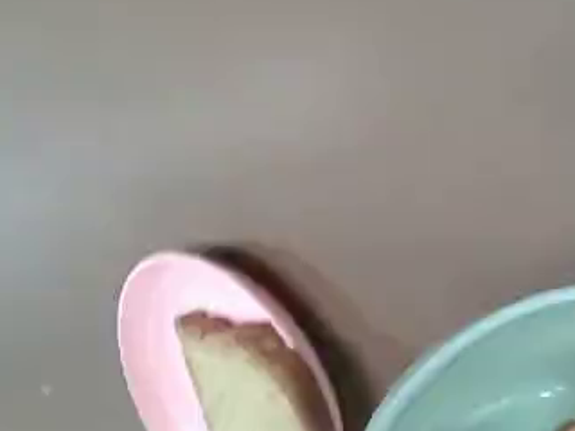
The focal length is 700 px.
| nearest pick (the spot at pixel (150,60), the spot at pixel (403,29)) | The spot at pixel (403,29) |
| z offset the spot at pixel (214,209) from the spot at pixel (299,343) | 5.9 centimetres |
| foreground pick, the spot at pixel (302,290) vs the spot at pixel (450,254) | The spot at pixel (450,254) |
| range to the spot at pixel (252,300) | 37.7 centimetres |
